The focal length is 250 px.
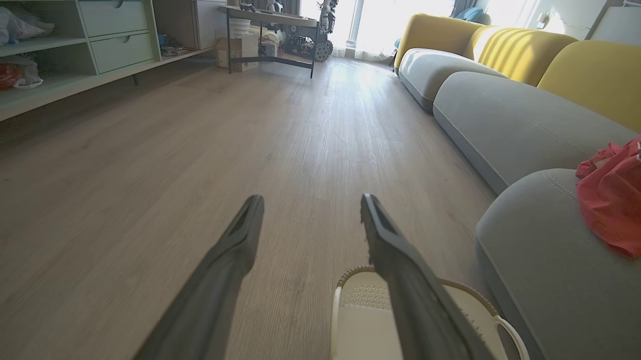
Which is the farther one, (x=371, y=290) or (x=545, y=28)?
(x=545, y=28)

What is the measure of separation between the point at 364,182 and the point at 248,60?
1743mm

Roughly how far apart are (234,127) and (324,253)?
863 mm

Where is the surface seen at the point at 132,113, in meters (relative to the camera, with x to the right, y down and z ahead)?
(-0.976, -0.315, 1.256)

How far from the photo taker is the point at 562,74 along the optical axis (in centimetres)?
136.2

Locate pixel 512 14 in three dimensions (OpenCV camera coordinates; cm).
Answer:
(197.8, -161.8, 236.8)

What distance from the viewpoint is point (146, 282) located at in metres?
0.549

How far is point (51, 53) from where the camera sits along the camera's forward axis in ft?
3.553

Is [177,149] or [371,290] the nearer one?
[371,290]

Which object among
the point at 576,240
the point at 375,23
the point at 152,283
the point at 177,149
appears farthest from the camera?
the point at 375,23

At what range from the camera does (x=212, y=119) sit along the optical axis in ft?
4.316

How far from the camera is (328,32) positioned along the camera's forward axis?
3107mm

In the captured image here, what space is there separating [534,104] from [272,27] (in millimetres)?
3053

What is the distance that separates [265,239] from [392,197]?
19.98 inches

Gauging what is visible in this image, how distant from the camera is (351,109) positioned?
173.4 cm

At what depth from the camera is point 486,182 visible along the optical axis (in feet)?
3.660

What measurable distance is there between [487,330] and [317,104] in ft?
5.104

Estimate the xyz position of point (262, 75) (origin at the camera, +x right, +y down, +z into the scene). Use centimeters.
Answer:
(-50.9, -88.6, 219.5)

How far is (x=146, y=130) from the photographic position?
44.32 inches

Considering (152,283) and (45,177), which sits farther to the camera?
(45,177)

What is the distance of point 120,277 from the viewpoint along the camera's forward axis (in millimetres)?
552

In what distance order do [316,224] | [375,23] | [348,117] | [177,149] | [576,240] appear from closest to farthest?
[576,240]
[316,224]
[177,149]
[348,117]
[375,23]

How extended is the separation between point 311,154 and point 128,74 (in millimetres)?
1103
